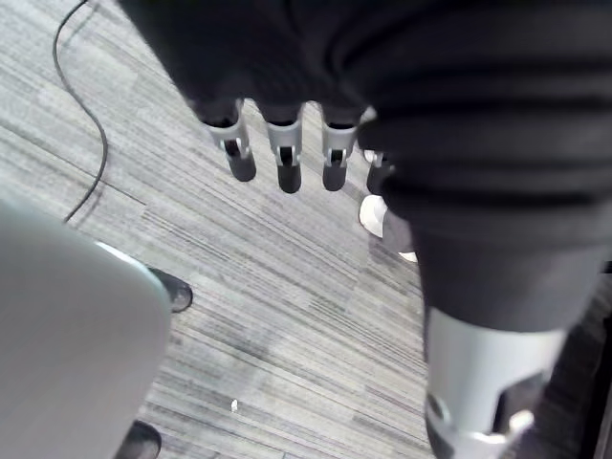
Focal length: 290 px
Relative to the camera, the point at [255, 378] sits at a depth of 23.0 in.
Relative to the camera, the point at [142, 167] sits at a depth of 21.9 in.
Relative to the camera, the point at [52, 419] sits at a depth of 4.4 in.
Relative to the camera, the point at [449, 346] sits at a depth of 2.7 in.
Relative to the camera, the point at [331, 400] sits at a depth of 25.0 in.
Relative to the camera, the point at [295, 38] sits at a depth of 2.5 in.
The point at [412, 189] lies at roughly 2.4 in from the camera.
